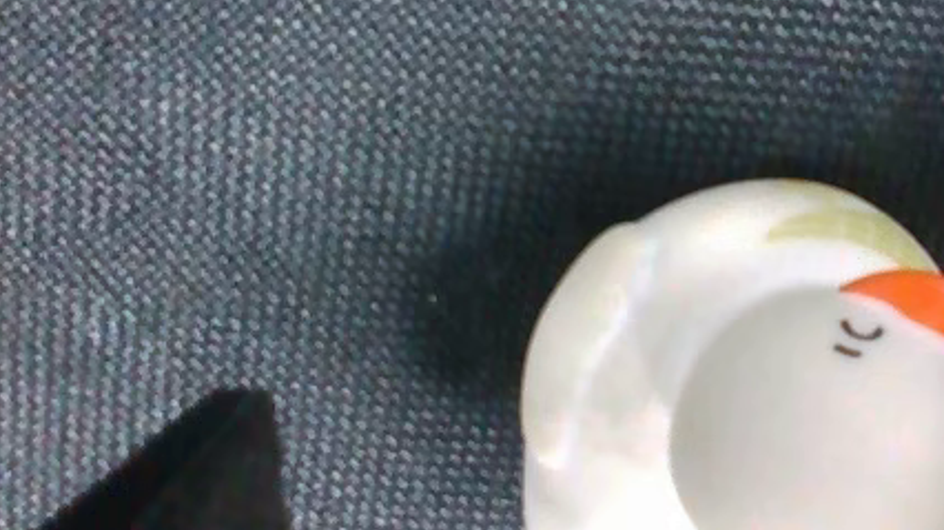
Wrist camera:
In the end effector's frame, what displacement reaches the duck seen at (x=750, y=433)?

right by 0.2 in / up by 0.3 in / back by 0.2 in

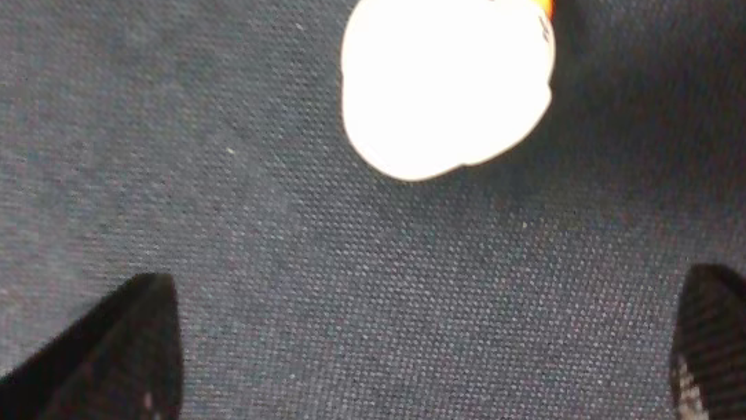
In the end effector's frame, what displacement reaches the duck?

right by 0.2 in / up by 1.0 in / forward by 1.9 in

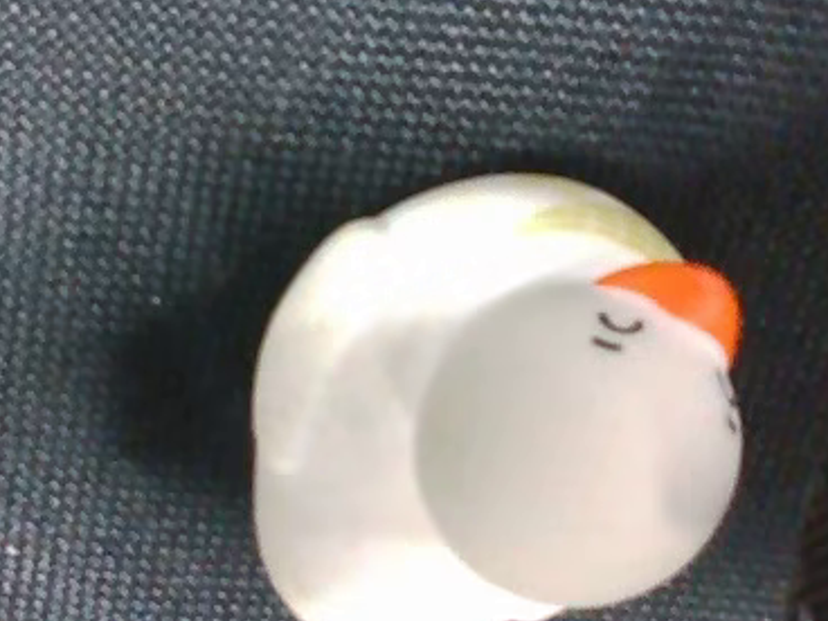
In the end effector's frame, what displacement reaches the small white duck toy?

right by 0.3 in / up by 0.7 in / back by 0.2 in

